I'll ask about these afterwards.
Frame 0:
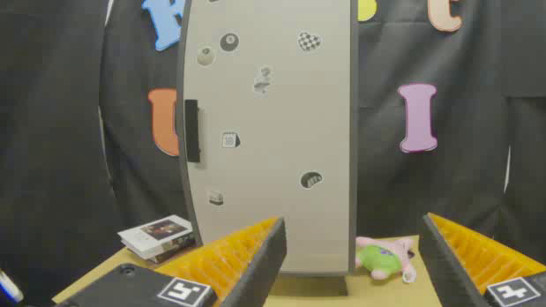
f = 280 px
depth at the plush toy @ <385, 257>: 83.0 cm
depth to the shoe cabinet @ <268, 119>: 58.3 cm
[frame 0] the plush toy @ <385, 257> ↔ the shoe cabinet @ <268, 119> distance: 64.7 cm
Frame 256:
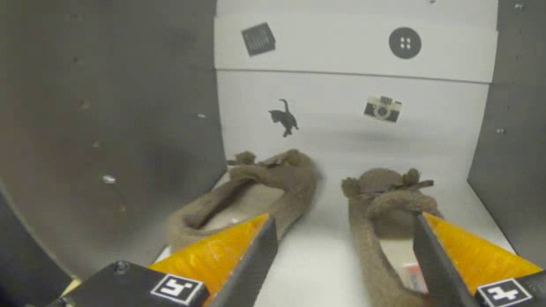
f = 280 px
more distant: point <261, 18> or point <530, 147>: point <261, 18>
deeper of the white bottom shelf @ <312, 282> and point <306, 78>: point <306, 78>
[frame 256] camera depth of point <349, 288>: 20.6 cm
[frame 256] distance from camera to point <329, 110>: 33.0 cm
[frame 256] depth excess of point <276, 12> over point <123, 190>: 7.6 cm
